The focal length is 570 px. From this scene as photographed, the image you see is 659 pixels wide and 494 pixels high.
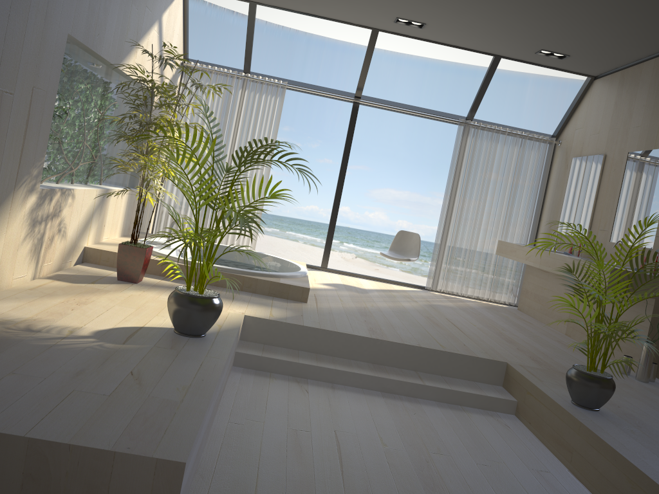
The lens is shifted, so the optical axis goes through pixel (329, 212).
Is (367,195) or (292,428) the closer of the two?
(292,428)

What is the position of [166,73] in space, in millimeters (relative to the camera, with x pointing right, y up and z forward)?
(-1704, 1455, 5951)

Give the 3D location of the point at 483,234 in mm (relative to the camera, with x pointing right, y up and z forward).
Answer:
(1849, -260, 6835)

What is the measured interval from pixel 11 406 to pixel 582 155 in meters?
5.93

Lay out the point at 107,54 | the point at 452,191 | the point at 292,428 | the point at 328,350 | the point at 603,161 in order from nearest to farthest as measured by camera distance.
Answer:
the point at 292,428 < the point at 328,350 < the point at 107,54 < the point at 603,161 < the point at 452,191

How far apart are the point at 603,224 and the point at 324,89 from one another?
3.38 metres

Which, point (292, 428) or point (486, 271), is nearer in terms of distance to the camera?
point (292, 428)

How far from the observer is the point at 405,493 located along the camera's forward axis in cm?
236

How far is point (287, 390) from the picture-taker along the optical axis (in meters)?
3.31

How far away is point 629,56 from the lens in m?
5.43

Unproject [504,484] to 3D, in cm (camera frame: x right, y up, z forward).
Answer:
(81, -126, 264)

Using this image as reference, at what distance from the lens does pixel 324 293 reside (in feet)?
17.3

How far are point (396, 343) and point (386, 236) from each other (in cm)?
1329

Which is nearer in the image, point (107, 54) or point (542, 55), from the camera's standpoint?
point (107, 54)

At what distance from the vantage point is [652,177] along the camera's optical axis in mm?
4940

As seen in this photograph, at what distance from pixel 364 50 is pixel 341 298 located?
43.1ft

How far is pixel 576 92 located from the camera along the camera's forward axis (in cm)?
1615

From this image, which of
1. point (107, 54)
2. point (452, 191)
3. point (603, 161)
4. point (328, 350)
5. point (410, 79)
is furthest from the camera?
point (410, 79)

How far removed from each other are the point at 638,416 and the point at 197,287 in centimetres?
259

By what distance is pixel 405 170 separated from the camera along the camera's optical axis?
1704 cm

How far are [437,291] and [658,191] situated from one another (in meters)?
2.80

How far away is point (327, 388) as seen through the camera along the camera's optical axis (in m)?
3.47

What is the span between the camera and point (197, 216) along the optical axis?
10.1 ft
